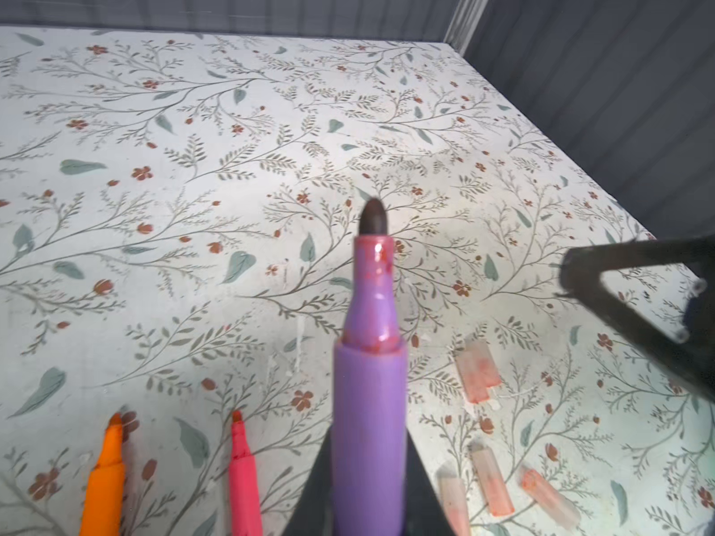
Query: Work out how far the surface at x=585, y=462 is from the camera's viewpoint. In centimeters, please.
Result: I'd estimate 23.5cm.
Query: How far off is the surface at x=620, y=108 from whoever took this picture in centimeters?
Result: I'd say 47.7cm.
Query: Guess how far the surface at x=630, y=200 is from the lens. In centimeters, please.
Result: That's 49.6cm.
